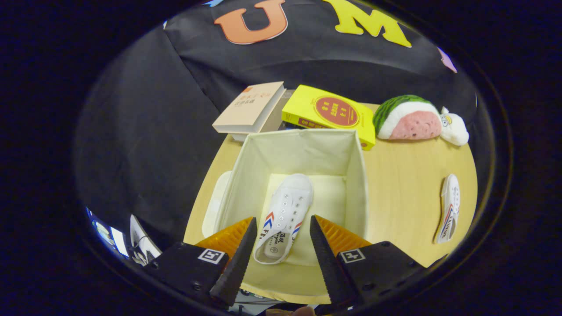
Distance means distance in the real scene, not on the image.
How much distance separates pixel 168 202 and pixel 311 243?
0.76m

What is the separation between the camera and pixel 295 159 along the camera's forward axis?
29.0 centimetres

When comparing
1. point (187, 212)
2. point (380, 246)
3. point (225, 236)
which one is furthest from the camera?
point (187, 212)

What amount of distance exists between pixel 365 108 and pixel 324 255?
464mm

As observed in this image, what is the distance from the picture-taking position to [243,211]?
0.731 feet

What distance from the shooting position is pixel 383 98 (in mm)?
449

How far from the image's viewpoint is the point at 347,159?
0.839 ft

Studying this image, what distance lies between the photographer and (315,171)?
0.32m

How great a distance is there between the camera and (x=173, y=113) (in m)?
0.49

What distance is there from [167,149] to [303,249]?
0.73m

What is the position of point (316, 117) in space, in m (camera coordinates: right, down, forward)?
(0.077, -0.125, 0.331)

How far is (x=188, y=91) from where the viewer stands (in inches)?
19.88

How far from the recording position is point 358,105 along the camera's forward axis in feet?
1.22

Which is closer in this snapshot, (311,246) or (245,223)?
(245,223)

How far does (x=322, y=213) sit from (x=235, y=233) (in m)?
0.21

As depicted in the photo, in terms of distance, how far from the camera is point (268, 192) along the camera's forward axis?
325 mm

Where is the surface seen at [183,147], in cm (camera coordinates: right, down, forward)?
(-52.8, -8.4, 59.5)

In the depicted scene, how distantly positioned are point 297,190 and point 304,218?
0.07 m

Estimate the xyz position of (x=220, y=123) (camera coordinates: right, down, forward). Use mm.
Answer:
(-187, -128, 364)

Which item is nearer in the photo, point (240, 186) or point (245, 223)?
point (245, 223)

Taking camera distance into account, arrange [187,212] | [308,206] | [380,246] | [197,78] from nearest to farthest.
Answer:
[380,246], [308,206], [197,78], [187,212]

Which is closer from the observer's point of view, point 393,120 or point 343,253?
point 343,253

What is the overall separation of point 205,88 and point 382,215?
93.4 cm
